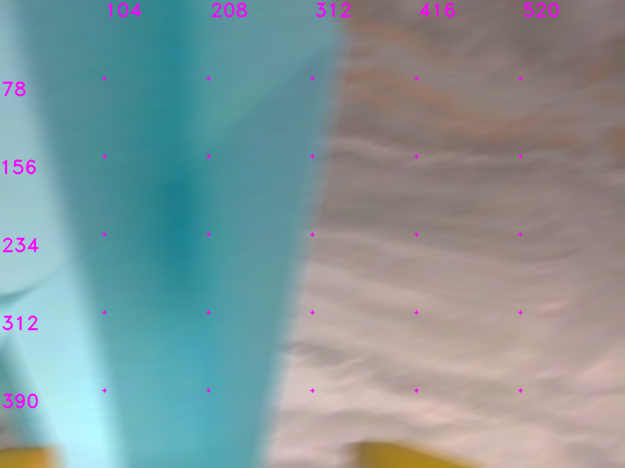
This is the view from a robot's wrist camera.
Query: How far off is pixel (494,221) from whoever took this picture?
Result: 163 mm
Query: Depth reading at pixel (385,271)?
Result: 160 mm
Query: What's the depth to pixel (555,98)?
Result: 162 mm
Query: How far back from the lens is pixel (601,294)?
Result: 169 mm
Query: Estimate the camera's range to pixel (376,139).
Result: 156 mm
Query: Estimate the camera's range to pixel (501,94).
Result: 159 mm
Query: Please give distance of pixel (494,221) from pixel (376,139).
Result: 26 mm
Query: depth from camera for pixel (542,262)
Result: 166 mm
